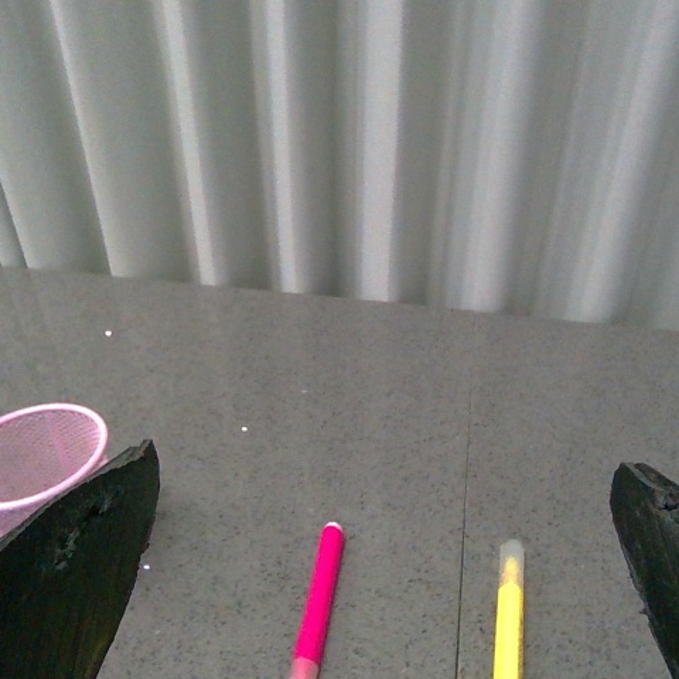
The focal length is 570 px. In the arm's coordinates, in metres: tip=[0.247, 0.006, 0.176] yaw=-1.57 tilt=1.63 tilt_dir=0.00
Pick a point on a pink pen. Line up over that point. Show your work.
Pink pen: at (320, 596)
Spot straight below the gripper: below the image
Offset right in the image ≈ -0.028 m
Offset up in the image ≈ 0.157 m
Image right, in the arm's axes = (cos(yaw), sin(yaw)) = (cos(-1.57), sin(-1.57)) = (0.001, -1.000)
Image up, in the arm's axes = (-sin(yaw), cos(yaw)) = (1.000, 0.001)
Move = offset right * image right + offset up * image up = -0.028 * (0.001, -1.000) + 0.157 * (1.000, 0.001) = (0.157, 0.028) m
Target = tip + move = (0.247, 0.006) + (0.157, 0.028) = (0.404, 0.034) m
Length of the move = sqrt(0.157^2 + 0.028^2) = 0.159 m
Lined up before moving (within 0.02 m)? 0.159 >= 0.02, so no
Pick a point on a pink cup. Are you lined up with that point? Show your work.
Pink cup: at (24, 456)
Spot straight below the gripper: below the image
Offset right in the image ≈ -0.218 m
Offset up in the image ≈ 0.212 m
Image right, in the arm's axes = (cos(yaw), sin(yaw)) = (cos(-1.57), sin(-1.57)) = (0.001, -1.000)
Image up, in the arm's axes = (-sin(yaw), cos(yaw)) = (1.000, 0.001)
Move = offset right * image right + offset up * image up = -0.218 * (0.001, -1.000) + 0.212 * (1.000, 0.001) = (0.212, 0.218) m
Target = tip + move = (0.247, 0.006) + (0.212, 0.218) = (0.459, 0.224) m
Length of the move = sqrt(0.212^2 + 0.218^2) = 0.304 m
Lined up (within 0.02 m)? 0.304 >= 0.02, so no
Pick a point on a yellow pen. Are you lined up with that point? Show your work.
Yellow pen: at (509, 623)
Spot straight below the gripper: below the image
Offset right in the image ≈ 0.081 m
Offset up in the image ≈ 0.136 m
Image right, in the arm's axes = (cos(yaw), sin(yaw)) = (cos(-1.57), sin(-1.57)) = (0.001, -1.000)
Image up, in the arm's axes = (-sin(yaw), cos(yaw)) = (1.000, 0.001)
Move = offset right * image right + offset up * image up = 0.081 * (0.001, -1.000) + 0.136 * (1.000, 0.001) = (0.136, -0.081) m
Target = tip + move = (0.247, 0.006) + (0.136, -0.081) = (0.383, -0.075) m
Length of the move = sqrt(0.136^2 + (-0.081)^2) = 0.158 m
Lined up (within 0.02 m)? 0.158 >= 0.02, so no
